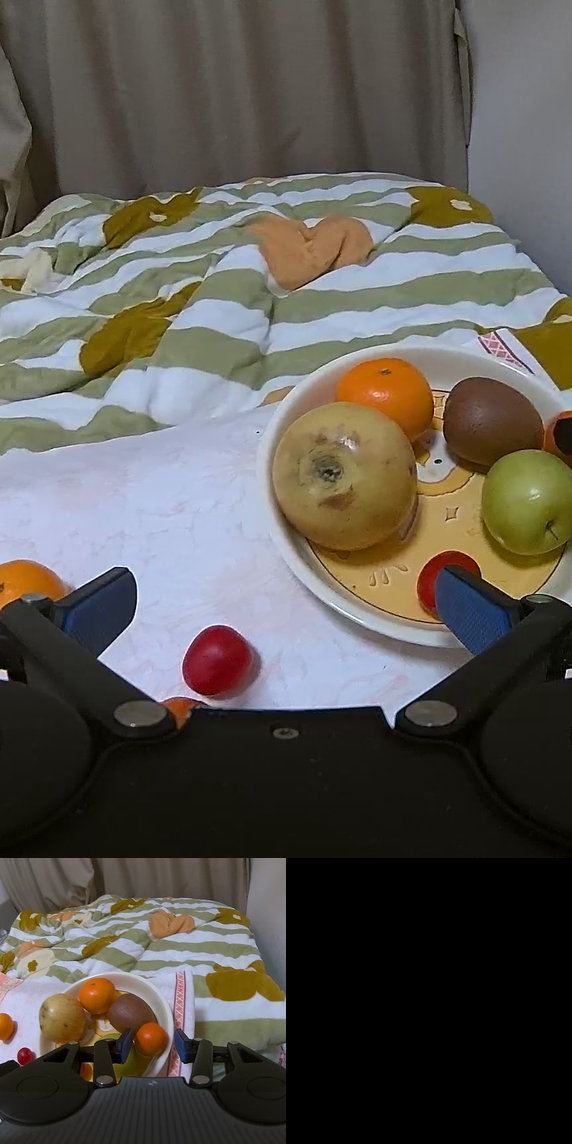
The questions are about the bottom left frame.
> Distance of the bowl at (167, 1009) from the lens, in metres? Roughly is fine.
0.20 metres
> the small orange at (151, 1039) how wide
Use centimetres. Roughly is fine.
4 centimetres
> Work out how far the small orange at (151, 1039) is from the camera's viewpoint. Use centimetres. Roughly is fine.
17 centimetres
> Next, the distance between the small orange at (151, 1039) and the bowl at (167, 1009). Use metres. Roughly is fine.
0.05 metres
